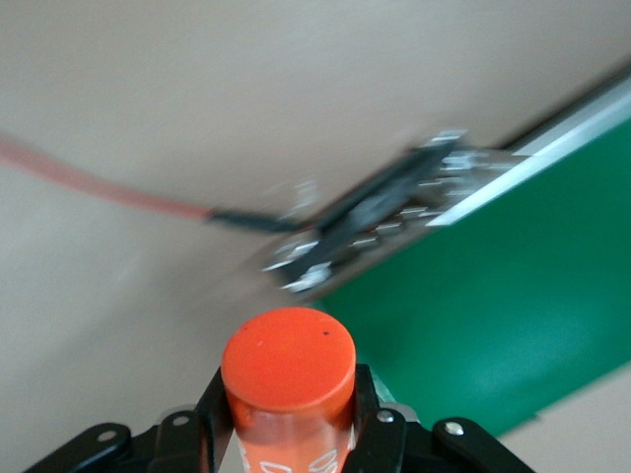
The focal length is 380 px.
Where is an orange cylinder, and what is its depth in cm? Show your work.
Position in the image: (288, 364)
Endpoints: (226, 390), (353, 390)
Size in pixels = 353 - 226 = 127 px
Actual size: about 4.1 cm
Depth = focal length * actual size / size in pixels = 380 * 4.1 / 127 = 12.3 cm
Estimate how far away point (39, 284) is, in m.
0.249
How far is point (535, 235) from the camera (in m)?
0.196
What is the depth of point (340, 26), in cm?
21.8
